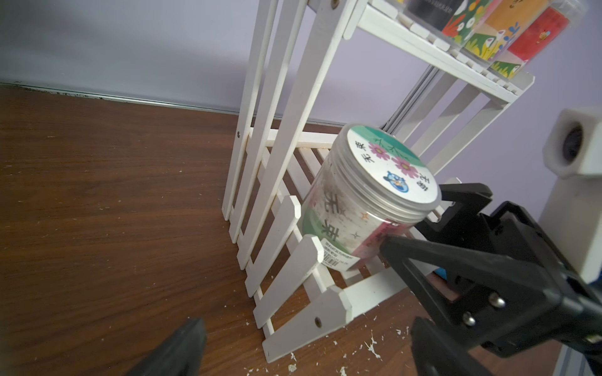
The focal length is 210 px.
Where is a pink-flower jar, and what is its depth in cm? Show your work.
Location: (375, 191)
Endpoints: (328, 154), (389, 234)
Size in pixels = √((389 − 328)² + (234 − 154)²) = 101 px
Physical size ≈ 6.7 cm
Depth = focal length × physical size ÷ size in pixels = 210 × 6.7 ÷ 101 = 13.9 cm
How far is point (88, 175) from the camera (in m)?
0.28
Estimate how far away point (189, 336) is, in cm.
8.2
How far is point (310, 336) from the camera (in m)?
0.15
